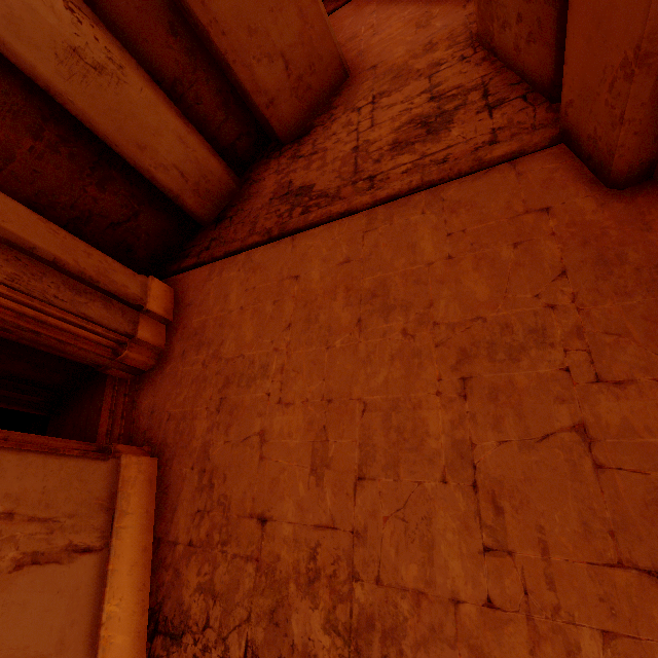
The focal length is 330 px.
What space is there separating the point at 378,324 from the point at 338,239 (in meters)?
1.52

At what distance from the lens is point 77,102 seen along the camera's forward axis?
14.9ft

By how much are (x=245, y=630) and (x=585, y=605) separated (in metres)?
2.64

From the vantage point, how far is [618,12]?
2.16 metres

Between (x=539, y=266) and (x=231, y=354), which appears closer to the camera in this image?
(x=539, y=266)

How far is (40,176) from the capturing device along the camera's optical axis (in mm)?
4961

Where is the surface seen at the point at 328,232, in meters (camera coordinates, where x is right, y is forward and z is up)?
(-0.01, 4.62, 1.35)

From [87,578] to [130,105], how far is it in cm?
596

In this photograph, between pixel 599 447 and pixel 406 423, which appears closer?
pixel 599 447

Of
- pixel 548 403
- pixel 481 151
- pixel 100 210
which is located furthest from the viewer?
pixel 100 210

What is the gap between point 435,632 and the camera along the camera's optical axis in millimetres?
2281

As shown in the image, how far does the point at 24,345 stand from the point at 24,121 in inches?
124

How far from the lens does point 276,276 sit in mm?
4762

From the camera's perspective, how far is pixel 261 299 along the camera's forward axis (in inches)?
185

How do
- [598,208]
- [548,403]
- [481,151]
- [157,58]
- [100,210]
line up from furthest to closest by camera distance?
[100,210], [157,58], [481,151], [598,208], [548,403]

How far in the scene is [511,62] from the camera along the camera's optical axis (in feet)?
13.7

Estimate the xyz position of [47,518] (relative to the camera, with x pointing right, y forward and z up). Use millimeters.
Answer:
(-2649, 3100, -1787)

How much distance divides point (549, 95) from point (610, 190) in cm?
154

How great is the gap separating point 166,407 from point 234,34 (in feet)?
18.4

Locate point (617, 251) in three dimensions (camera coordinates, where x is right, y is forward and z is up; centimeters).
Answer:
(242, 276, 65)

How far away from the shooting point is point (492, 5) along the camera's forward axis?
402 cm

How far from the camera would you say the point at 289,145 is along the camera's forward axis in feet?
20.4
